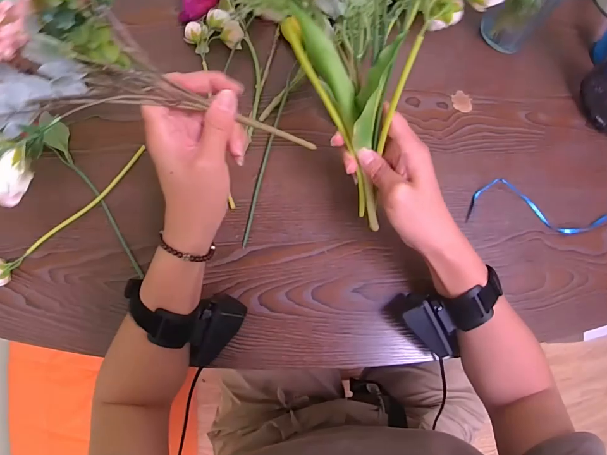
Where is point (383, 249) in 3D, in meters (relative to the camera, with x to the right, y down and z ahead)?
(0.084, 0.023, 0.403)

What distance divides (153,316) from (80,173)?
25.4 centimetres

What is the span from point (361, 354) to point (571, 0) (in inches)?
32.69

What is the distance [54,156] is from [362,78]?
1.358 ft

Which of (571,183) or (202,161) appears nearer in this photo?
(202,161)

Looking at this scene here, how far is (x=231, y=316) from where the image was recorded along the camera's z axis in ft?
1.11

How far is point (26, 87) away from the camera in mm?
191

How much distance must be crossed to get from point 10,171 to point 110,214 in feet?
0.72

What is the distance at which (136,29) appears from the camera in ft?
1.91

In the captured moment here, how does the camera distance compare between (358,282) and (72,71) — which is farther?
(358,282)

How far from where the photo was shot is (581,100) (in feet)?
1.48

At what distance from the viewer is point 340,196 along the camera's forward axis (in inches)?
16.71

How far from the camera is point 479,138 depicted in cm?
43.9

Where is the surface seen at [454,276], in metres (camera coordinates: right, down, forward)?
(0.129, 0.044, 0.315)

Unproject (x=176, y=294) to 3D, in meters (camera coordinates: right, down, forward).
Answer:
(-0.100, 0.054, 0.297)

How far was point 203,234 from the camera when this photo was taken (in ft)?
0.95

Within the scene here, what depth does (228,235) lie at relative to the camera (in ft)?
1.35

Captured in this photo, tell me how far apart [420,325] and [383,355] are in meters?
0.06

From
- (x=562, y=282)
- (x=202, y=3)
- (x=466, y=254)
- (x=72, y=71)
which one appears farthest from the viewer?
(x=202, y=3)

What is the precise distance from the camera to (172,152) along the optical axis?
249 millimetres

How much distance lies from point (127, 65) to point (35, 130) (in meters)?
0.08

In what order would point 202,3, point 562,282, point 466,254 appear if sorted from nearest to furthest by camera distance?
point 466,254 < point 562,282 < point 202,3

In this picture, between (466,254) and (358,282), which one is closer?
(466,254)
